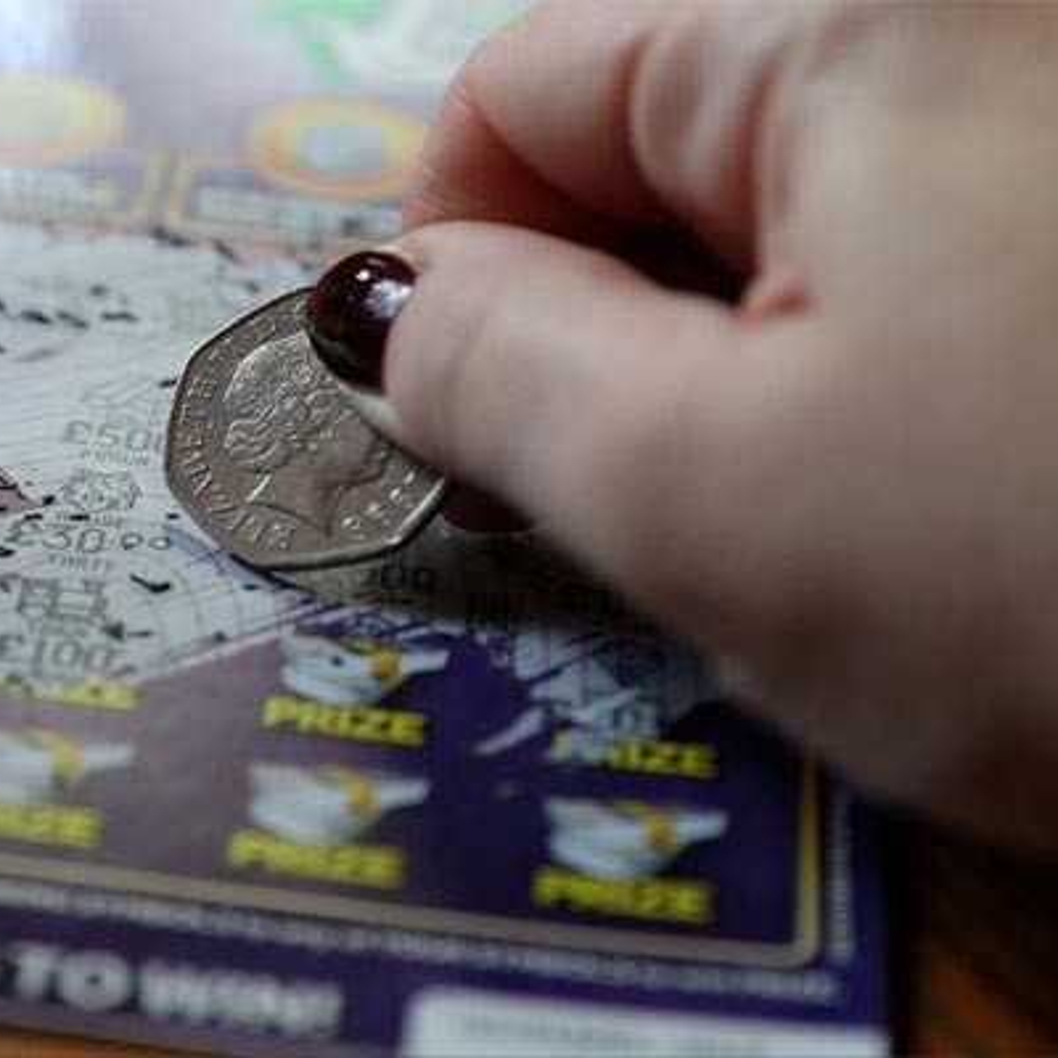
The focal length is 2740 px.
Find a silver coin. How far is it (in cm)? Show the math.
Location: (286, 453)
Edges: (194, 355), (382, 551)
Size in pixels = √((382 − 194)² + (551 − 355)²) = 272 px
True size ≈ 2.5 cm
Depth = focal length × true size / size in pixels = 2740 × 2.5 / 272 = 25.2 cm
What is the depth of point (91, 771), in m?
0.233
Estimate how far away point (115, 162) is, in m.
0.305
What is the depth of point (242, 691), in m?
0.239
